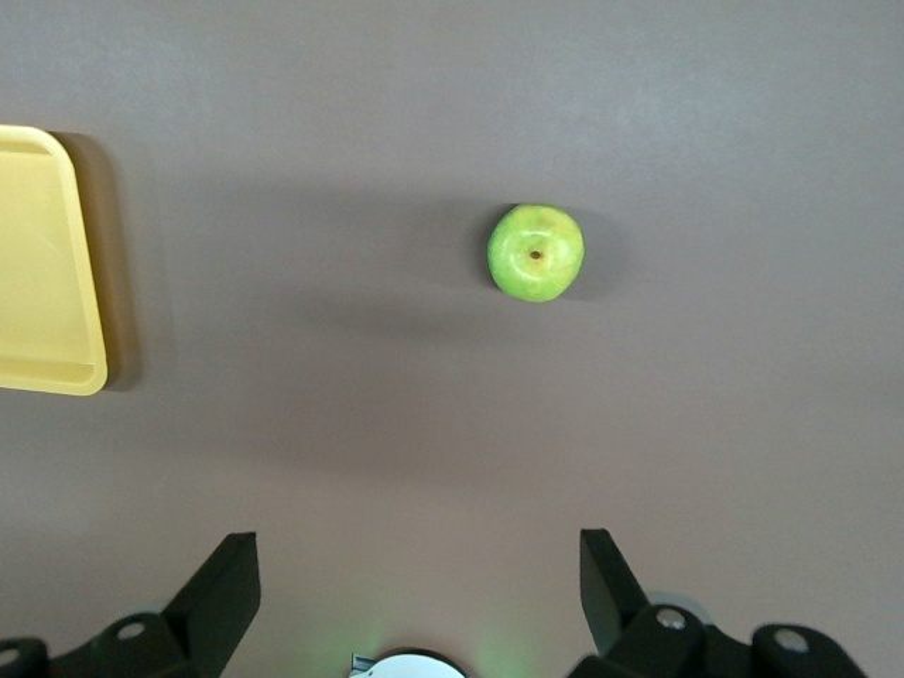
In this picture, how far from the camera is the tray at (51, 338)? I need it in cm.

Maybe 57.6 centimeters.

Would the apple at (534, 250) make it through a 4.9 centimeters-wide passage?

no

